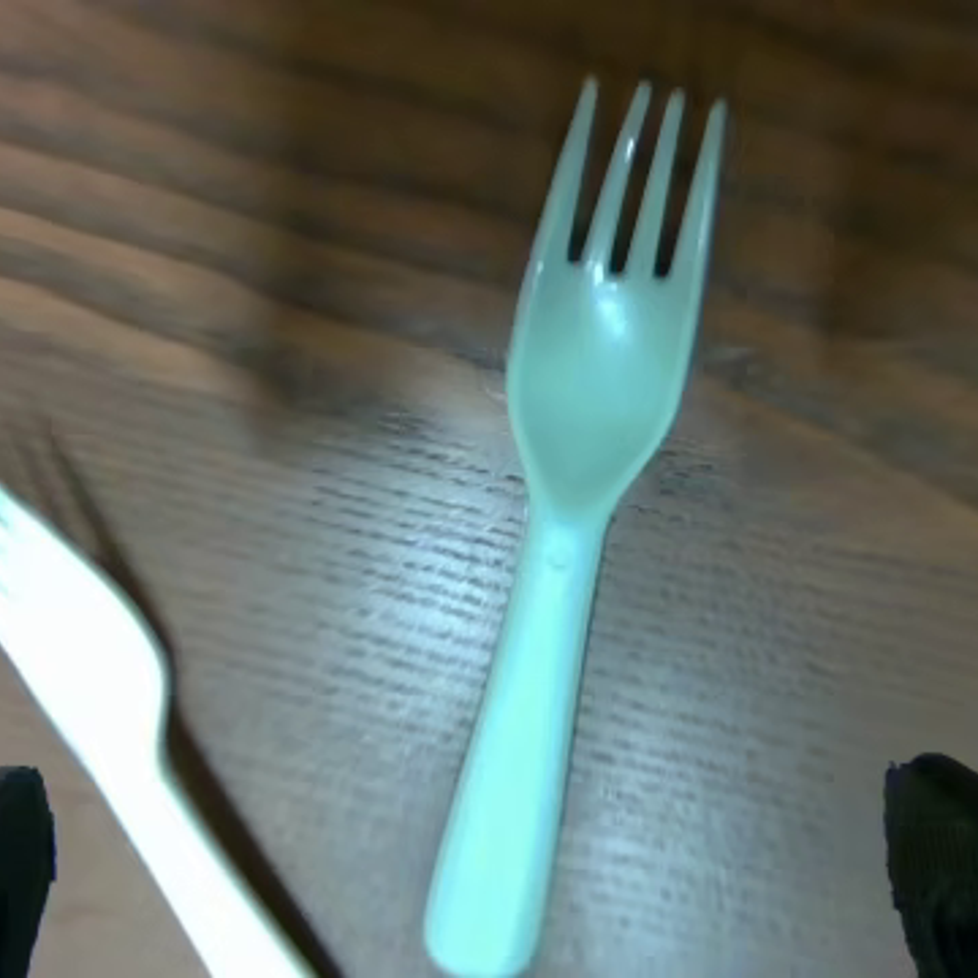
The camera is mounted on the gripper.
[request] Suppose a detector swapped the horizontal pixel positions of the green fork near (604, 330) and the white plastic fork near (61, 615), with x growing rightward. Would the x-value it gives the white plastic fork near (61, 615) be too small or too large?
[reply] too large
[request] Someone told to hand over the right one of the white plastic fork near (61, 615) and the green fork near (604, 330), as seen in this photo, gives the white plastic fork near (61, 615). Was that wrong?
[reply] yes
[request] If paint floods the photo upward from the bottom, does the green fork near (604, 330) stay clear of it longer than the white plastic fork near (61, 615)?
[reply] yes
